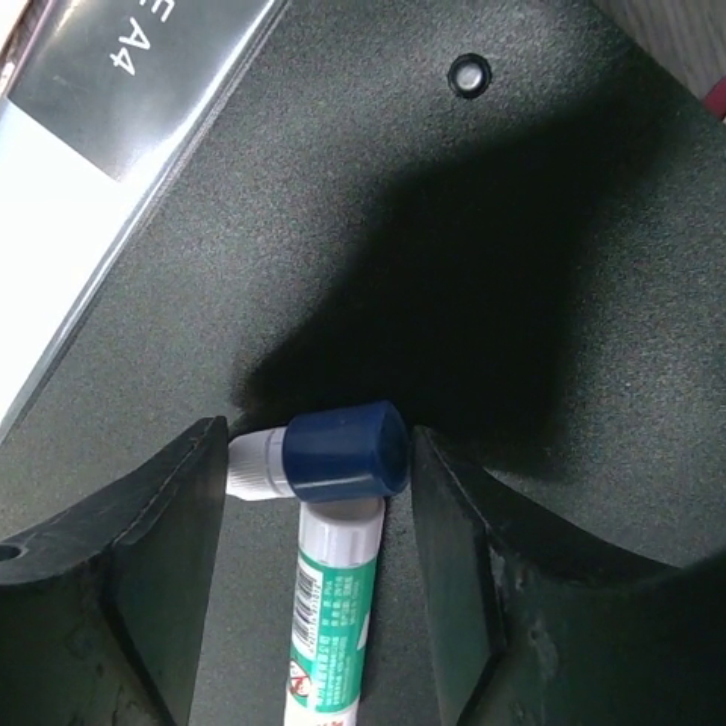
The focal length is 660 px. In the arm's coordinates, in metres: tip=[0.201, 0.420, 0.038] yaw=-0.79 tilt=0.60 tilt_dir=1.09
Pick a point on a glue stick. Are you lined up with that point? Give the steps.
Glue stick: pixel (336, 605)
Going straight down, the gripper lands at: (315, 439)
Error right in the image: about 0.007 m
Error up in the image: about -0.038 m
Image right, in the arm's axes = (cos(yaw), sin(yaw)) = (cos(-0.79), sin(-0.79)) = (0.704, -0.710)
Image up, in the arm's axes = (-sin(yaw), cos(yaw)) = (0.710, 0.704)
Move = error right * image right + error up * image up = 0.007 * (0.704, -0.710) + (-0.038) * (0.710, 0.704) = (-0.022, -0.032) m
Goal = tip + move = (0.201, 0.420) + (-0.022, -0.032) = (0.179, 0.388) m
Distance to move = sqrt((-0.022)^2 + (-0.032)^2) = 0.039 m
Lined up (within 0.02 m)? 0.039 >= 0.02, so no
